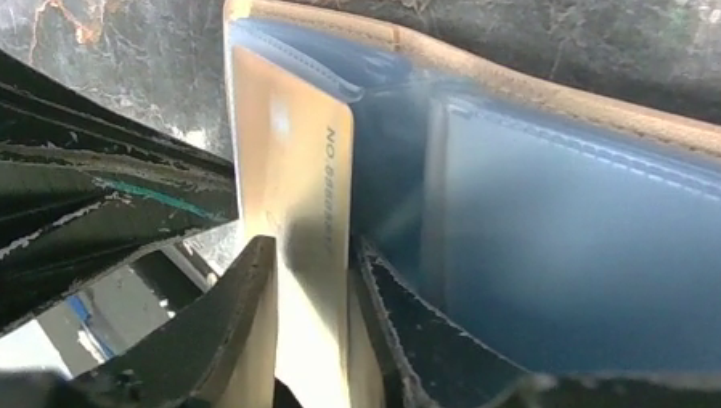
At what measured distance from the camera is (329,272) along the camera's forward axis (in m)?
0.140

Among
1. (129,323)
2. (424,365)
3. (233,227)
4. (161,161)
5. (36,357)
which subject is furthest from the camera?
(36,357)

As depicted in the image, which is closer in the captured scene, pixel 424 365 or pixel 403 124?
pixel 424 365

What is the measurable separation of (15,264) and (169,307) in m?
0.094

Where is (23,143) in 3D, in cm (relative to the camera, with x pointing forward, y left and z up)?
(13.4, 6.8, 1.2)

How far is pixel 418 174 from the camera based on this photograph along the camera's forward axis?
12.5 cm

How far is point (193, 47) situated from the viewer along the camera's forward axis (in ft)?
0.628

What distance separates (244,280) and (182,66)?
107 millimetres

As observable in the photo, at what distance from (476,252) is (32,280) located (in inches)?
4.36

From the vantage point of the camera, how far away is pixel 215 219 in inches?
7.16

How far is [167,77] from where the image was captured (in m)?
0.207

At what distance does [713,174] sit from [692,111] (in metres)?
0.011

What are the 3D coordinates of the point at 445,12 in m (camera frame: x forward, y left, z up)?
(0.124, -0.015, 0.034)

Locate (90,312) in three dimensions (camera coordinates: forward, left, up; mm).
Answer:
(315, 125, -50)

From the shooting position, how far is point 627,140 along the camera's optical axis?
10.0cm

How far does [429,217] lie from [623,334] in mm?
38

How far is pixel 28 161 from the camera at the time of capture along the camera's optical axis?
0.136 m

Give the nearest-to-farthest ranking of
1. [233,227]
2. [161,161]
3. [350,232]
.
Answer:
[350,232] < [161,161] < [233,227]

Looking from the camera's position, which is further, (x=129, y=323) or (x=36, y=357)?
(x=36, y=357)

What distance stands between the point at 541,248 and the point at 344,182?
3.7 centimetres

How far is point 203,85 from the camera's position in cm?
19.3

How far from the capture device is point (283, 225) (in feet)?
0.494
